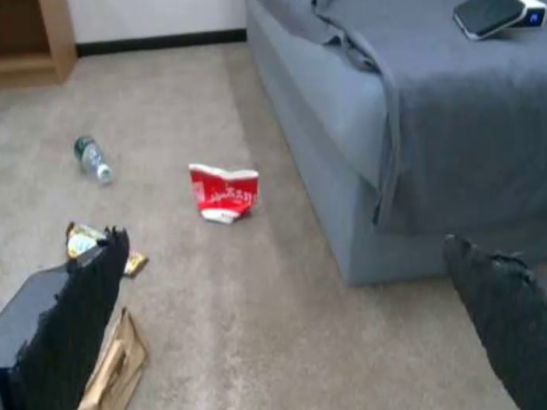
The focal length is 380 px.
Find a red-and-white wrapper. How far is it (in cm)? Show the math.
Location: (226, 194)
Endpoints: (194, 191), (256, 199)
Size in the image = √((256 - 194)² + (199 - 191)²) = 63 px
Actual size ≈ 14.9 cm
Distance = focal length × actual size / size in the image = 380 × 14.9 / 63 = 89.9 cm
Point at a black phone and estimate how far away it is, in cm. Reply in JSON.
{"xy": [496, 9], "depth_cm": 62.6}
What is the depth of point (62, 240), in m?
0.825
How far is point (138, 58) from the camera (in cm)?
174.7
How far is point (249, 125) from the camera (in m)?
1.209
